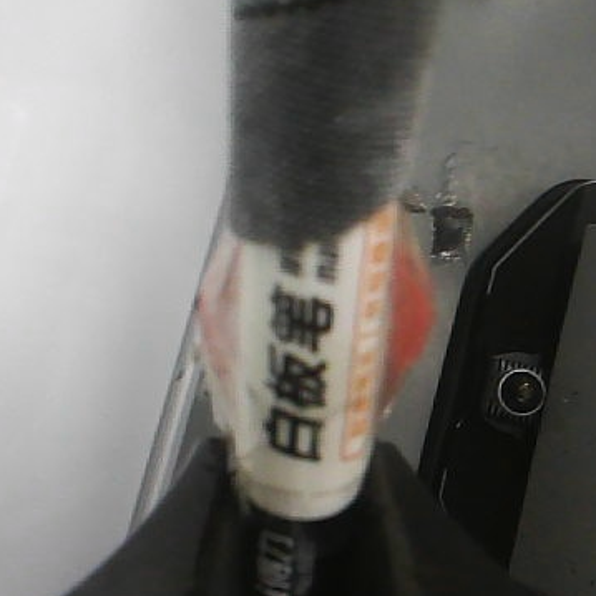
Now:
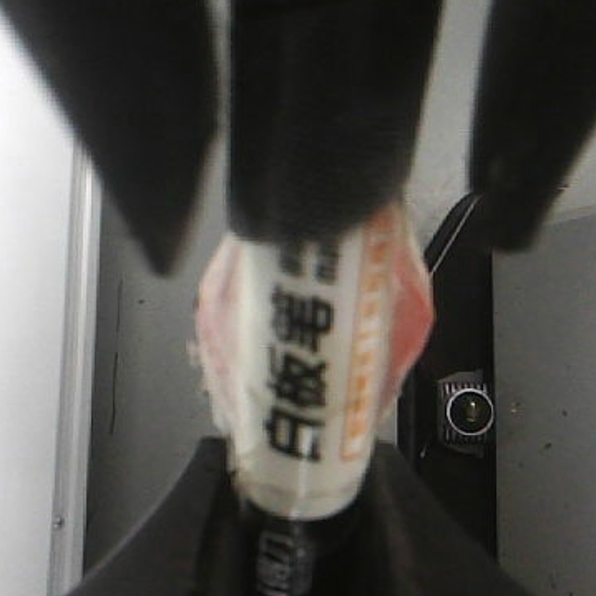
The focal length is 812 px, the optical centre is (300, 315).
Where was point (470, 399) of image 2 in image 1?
[524, 379]
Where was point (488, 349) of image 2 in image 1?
[551, 336]
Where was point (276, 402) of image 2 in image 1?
moved
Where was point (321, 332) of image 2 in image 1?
moved
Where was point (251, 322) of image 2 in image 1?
moved
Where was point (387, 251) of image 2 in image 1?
moved
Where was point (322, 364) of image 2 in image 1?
moved
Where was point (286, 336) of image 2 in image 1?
moved
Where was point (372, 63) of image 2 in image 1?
moved
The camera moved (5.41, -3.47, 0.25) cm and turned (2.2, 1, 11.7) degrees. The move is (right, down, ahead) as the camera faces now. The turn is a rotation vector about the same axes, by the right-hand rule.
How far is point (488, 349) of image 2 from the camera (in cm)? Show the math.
Same point in image 1: (551, 336)
Lens distortion: small
With the camera's turn undone = (551, 336) rotated by (-2.2, -1, -11.7) degrees = (538, 317)
Parallax in x = 538 - 488 = 50 px
Pixels from centre = 538 - 300 = 238 px
Depth = (focal length * move right - pixels from centre * move ahead) / parallax = (812 * 5.41 - 238 * 0.25) / 50 = (4392.92 - 59.5) / 50 = 4333.42 / 50 = 86.7 cm
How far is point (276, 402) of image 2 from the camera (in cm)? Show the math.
Same point in image 1: it moved, so can't triangulate
Depth ~ 9.2 cm
